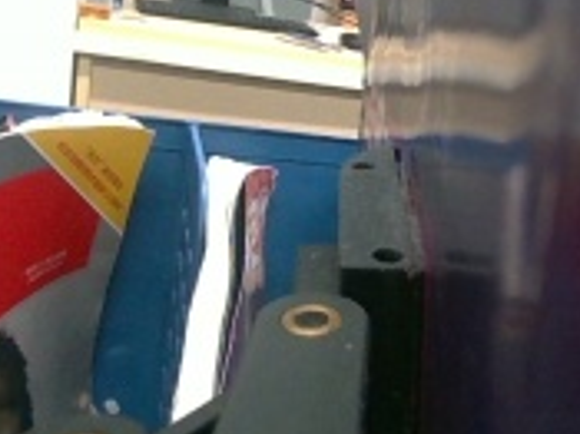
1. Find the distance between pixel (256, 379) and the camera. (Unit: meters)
0.071
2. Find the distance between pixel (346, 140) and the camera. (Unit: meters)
0.318
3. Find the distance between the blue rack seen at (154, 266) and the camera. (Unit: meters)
0.317
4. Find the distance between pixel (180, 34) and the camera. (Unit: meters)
1.515
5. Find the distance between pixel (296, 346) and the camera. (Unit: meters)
0.076
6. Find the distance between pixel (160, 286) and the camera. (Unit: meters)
0.322
